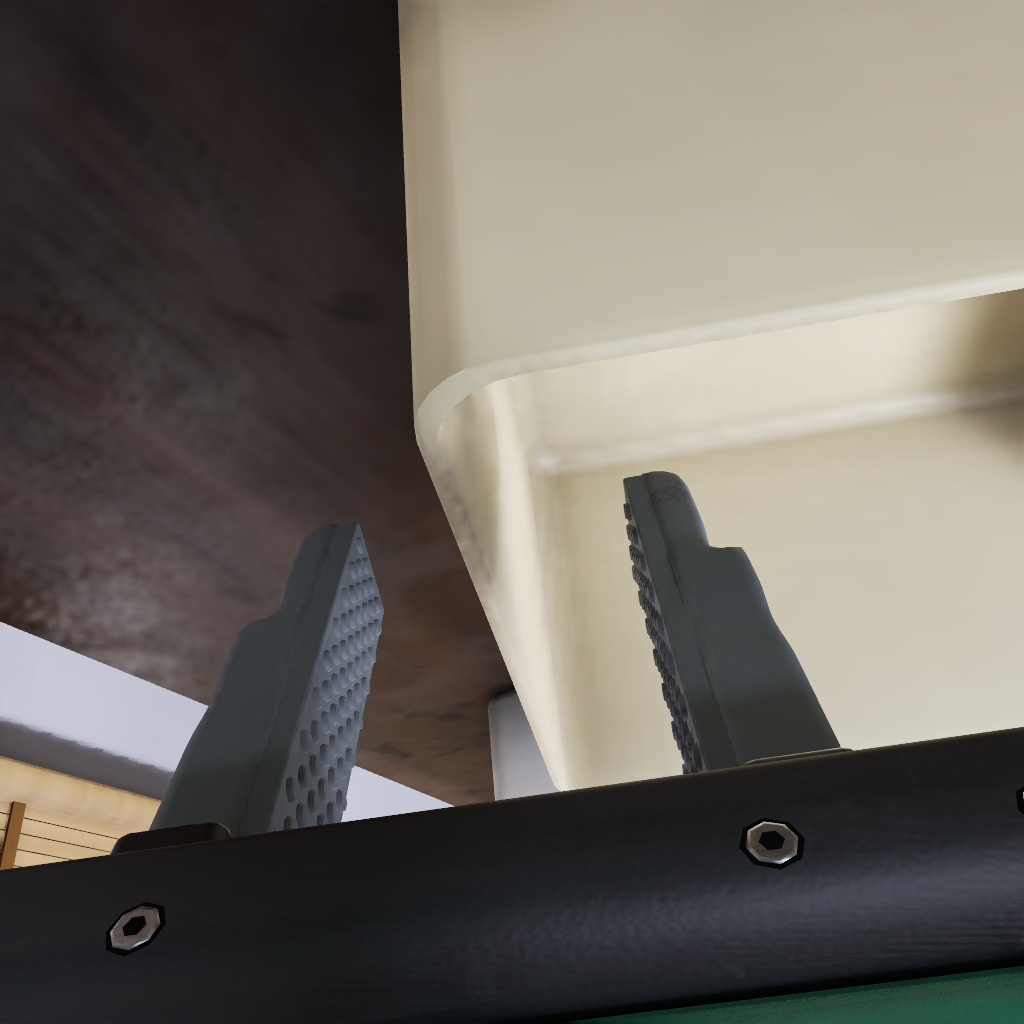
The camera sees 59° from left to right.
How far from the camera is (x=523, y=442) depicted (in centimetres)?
27.5

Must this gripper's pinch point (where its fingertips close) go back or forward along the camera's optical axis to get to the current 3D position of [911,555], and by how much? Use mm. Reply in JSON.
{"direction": "forward", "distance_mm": 93}

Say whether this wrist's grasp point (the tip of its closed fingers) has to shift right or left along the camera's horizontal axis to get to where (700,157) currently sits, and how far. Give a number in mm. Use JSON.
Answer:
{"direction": "right", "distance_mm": 25}

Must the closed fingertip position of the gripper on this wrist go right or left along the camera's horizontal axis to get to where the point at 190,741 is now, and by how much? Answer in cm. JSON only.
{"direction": "left", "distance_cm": 3.8}

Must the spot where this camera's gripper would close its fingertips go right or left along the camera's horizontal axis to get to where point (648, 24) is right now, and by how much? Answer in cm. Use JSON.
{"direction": "right", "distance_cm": 2.1}

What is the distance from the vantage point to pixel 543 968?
0.205ft

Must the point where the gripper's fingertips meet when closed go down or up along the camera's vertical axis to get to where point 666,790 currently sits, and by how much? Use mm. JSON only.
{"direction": "down", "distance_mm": 17}

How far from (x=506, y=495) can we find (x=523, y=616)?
0.083ft

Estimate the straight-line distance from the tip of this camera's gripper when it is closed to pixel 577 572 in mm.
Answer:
109

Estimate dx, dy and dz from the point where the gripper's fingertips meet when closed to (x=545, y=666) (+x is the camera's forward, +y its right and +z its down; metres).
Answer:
(0.058, 0.011, 0.032)

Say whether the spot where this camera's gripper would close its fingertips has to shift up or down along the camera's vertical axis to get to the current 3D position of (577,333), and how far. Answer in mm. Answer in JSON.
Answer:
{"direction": "up", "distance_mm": 25}

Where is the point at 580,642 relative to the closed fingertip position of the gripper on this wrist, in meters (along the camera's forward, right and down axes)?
(0.094, 0.022, 0.031)

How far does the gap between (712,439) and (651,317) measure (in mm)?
197

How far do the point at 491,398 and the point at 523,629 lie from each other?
1.91 inches

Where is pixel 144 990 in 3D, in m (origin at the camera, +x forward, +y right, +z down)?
(0.067, -0.027, 0.035)

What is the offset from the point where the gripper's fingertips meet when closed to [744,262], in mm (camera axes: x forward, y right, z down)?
(-66, 28, -33)

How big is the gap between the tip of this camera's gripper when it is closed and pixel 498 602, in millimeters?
23

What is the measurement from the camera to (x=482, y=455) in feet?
0.497

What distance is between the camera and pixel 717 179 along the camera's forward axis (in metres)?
0.107

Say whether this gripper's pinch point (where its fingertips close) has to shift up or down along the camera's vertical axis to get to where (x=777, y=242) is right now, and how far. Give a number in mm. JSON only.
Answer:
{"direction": "up", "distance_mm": 36}
